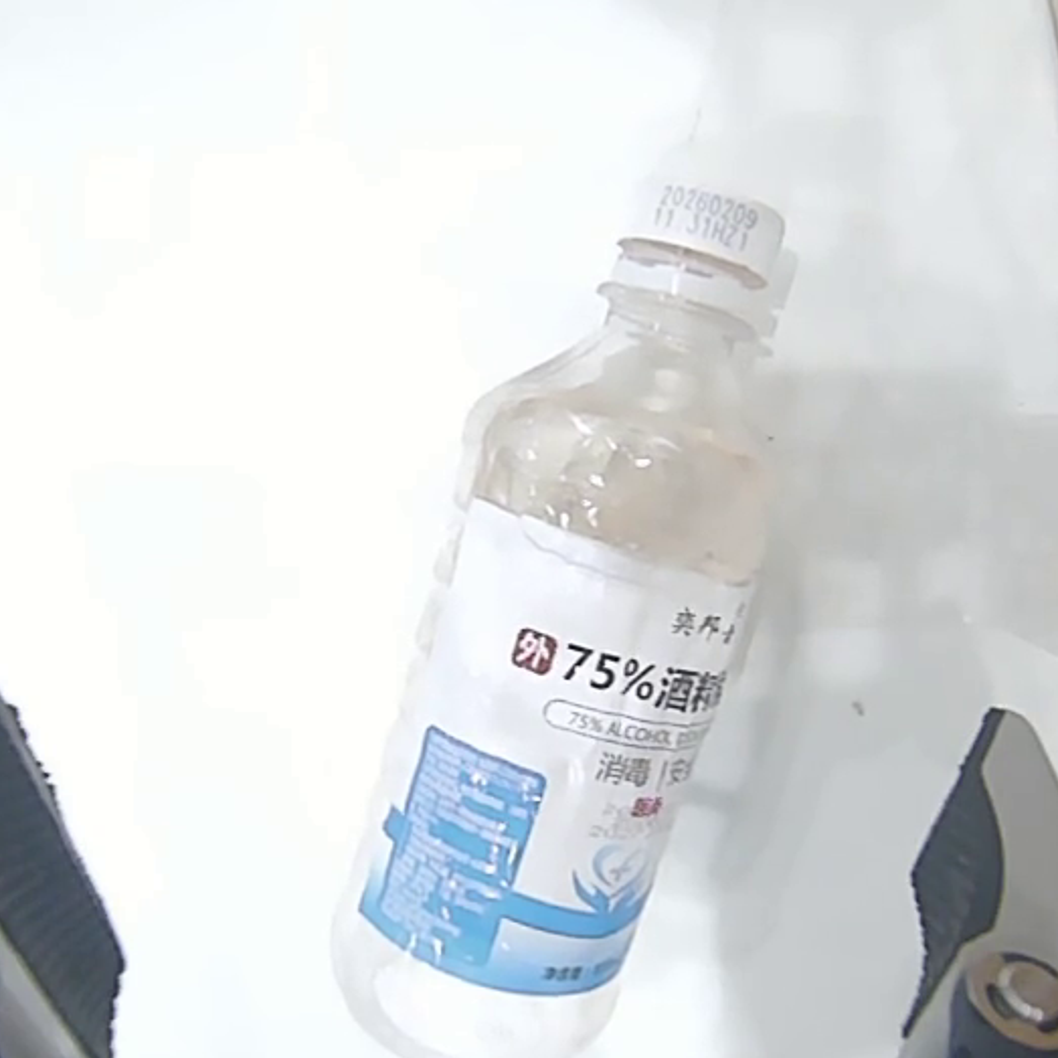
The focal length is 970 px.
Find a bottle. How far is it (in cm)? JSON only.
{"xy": [583, 638], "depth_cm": 17.0}
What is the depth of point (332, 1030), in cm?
27.9
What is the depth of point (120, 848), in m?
0.274
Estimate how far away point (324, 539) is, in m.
0.240
